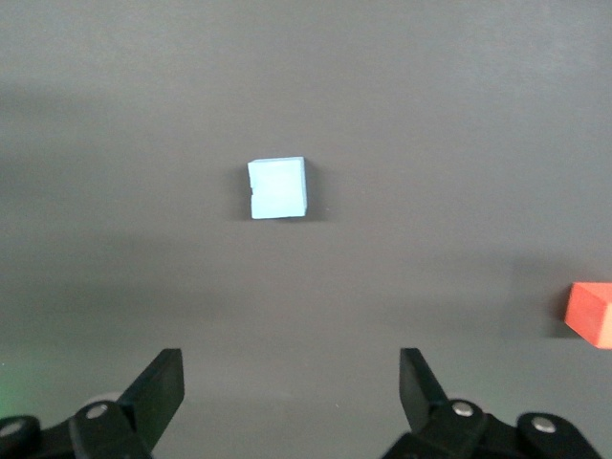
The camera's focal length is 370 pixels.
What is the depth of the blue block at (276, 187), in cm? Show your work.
True size ≈ 6.5 cm
Opposite edges: (275, 158), (279, 218)
Size in the image = √((279 − 275)² + (218 − 158)²) = 60 px
Depth = focal length × true size ÷ size in the image = 370 × 6.5 ÷ 60 = 40.1 cm
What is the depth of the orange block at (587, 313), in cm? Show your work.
True size ≈ 7.6 cm
Opposite edges: (587, 282), (587, 341)
Size in the image = 341 − 282 = 59 px
Depth = focal length × true size ÷ size in the image = 370 × 7.6 ÷ 59 = 47.7 cm
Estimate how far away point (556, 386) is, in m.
0.536
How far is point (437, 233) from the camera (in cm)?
47.4
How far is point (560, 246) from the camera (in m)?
0.480
